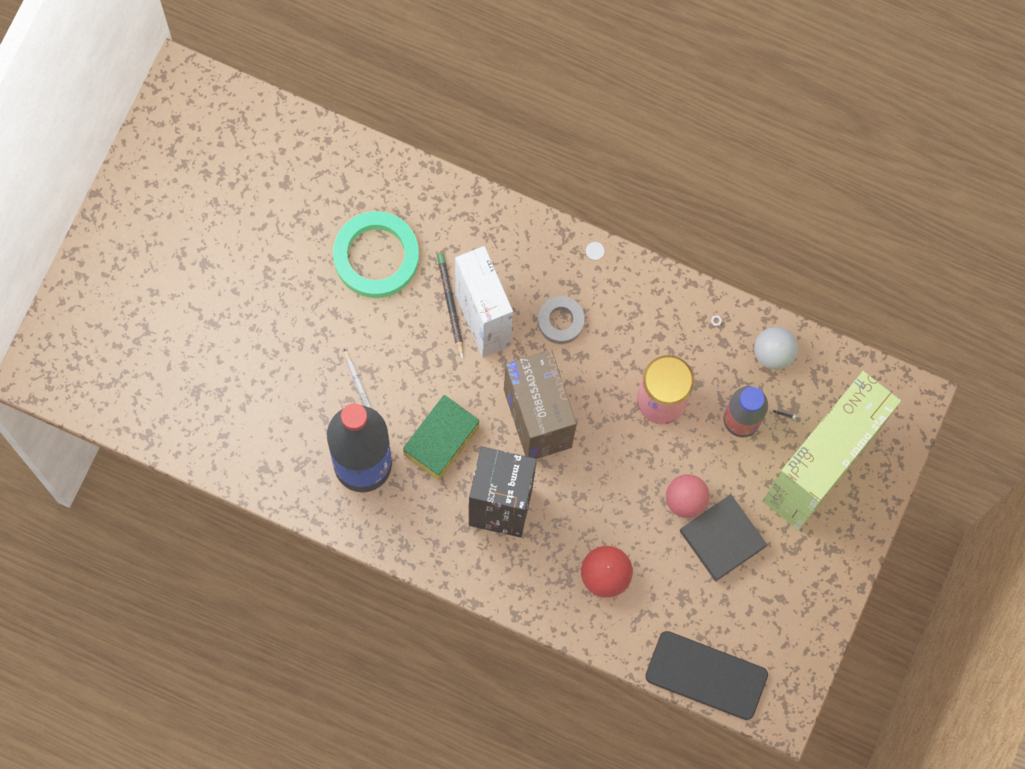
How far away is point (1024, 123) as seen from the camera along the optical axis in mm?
4485

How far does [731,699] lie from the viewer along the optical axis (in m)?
3.450

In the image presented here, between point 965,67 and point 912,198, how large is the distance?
248 millimetres

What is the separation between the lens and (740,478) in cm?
352.2

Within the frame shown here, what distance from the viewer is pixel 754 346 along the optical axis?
3.533m

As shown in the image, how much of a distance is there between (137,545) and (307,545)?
0.270 m

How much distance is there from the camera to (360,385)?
11.586ft

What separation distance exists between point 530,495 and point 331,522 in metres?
0.261

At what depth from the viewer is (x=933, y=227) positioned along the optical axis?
444.2cm

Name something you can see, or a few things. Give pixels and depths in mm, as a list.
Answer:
- sponge (441, 437): 3485 mm
- box (539, 405): 3381 mm

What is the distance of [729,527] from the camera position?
3486mm

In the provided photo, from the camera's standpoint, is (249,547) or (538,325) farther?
(249,547)

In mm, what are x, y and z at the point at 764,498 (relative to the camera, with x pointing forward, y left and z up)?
(3495, -325, -147)

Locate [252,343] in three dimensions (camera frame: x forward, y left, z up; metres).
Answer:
(3.550, 0.342, 0.054)

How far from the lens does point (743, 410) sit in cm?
343.1

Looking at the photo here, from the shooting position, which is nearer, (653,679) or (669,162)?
(653,679)

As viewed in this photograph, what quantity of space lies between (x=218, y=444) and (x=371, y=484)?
21.4cm

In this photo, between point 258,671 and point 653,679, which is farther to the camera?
point 258,671
